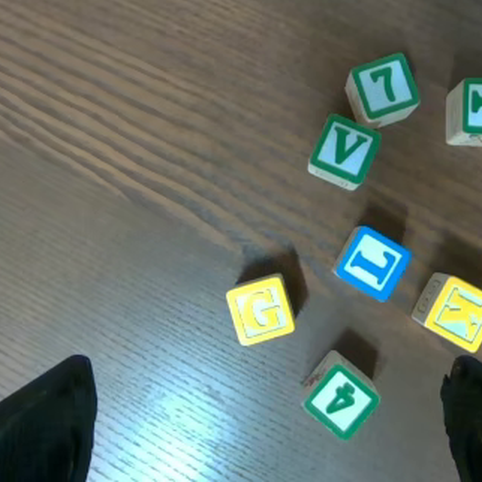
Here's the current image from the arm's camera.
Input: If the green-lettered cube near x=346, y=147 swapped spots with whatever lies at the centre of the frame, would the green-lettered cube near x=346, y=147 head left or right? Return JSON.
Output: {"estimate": "left"}
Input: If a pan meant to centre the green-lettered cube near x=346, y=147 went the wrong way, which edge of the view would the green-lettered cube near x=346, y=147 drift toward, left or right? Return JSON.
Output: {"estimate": "right"}
